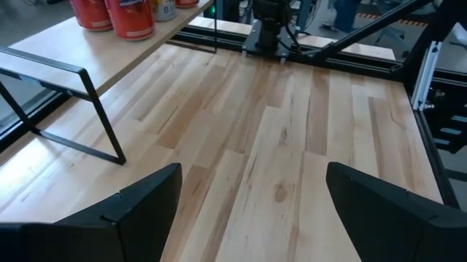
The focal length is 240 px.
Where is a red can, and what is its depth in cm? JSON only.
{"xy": [130, 12], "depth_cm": 35.1}
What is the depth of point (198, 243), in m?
0.317
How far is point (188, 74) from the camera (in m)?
0.588
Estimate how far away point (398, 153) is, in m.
0.440
